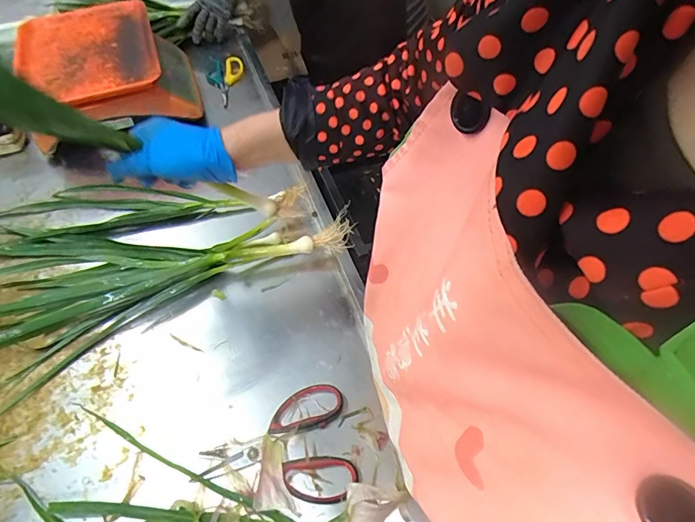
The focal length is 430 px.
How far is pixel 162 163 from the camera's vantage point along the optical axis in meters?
0.432

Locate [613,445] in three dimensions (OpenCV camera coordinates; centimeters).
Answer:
(9.8, 6.8, 15.9)

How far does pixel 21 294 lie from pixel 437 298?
2.097ft

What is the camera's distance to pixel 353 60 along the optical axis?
106.1 centimetres

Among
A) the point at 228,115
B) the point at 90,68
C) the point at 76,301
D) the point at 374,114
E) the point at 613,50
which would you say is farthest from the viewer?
the point at 228,115

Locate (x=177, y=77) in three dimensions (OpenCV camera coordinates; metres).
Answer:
(-0.331, -0.356, 0.829)

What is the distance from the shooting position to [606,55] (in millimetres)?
143

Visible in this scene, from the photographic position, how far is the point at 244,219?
0.716 m

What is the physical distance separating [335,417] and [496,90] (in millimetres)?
413

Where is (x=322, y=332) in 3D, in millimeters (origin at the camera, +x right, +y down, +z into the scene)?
(-35, 100, 585)

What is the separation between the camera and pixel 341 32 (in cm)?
96.0

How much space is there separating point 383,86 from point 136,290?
404mm

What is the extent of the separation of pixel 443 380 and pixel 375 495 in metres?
0.268

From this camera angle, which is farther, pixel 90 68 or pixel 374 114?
pixel 90 68

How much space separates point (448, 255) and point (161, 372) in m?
0.448

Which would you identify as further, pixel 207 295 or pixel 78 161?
pixel 78 161

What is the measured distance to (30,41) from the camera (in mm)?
737

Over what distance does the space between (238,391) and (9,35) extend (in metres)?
1.003

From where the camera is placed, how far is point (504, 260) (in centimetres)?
17.2

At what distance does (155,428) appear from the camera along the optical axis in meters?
0.491

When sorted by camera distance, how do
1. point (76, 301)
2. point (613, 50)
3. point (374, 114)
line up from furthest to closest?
point (76, 301) → point (374, 114) → point (613, 50)

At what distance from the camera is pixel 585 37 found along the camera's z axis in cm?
15.5
